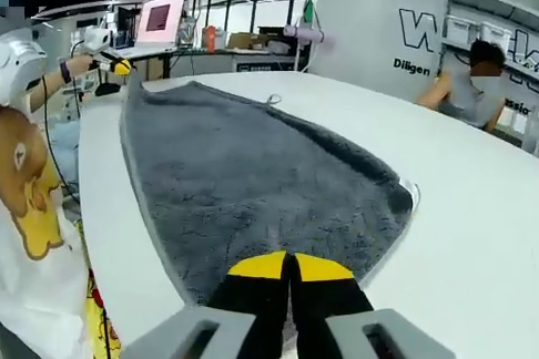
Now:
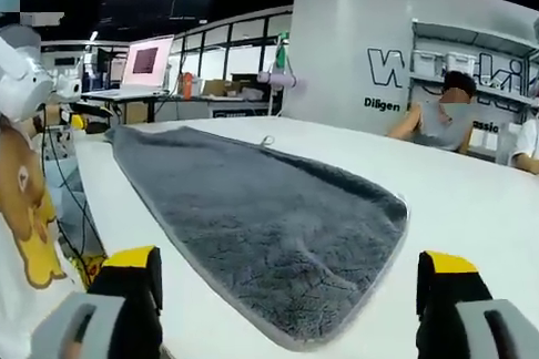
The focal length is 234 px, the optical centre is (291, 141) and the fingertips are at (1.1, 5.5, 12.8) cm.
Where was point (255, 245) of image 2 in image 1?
[224, 229]
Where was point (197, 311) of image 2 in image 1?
[150, 301]
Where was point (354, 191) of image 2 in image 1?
[358, 168]
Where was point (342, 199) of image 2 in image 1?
[341, 179]
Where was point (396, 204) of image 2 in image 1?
[401, 192]
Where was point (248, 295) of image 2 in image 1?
[197, 289]
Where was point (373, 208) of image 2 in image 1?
[375, 193]
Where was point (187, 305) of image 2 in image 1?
[140, 290]
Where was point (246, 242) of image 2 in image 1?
[214, 223]
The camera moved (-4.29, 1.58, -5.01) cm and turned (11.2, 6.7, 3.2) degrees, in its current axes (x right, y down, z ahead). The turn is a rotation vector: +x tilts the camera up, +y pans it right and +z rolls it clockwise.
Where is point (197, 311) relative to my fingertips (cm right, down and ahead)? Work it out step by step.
Match in image 1: (150, 301)
Lens distortion: too large to triangulate
Depth ~ 13.4 cm
Right of the camera ~ -7.2 cm
Down from the camera ~ 13.1 cm
From the fingertips = (right, down, depth) - fingertips = (-7.2, 13.1, 13.4) - (1.1, 5.5, 12.8) = (-8.3, 7.6, 0.6) cm
Between the fingers? no
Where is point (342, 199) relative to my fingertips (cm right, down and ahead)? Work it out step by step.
Match in image 1: (341, 179)
Lens distortion: too large to triangulate
Depth ~ 35.0 cm
Right of the camera ~ 7.9 cm
Down from the camera ~ 9.1 cm
From the fingertips = (right, down, depth) - fingertips = (7.9, 9.1, 35.0) - (1.1, 5.5, 12.8) = (6.8, 3.6, 22.2) cm
Between the fingers? no
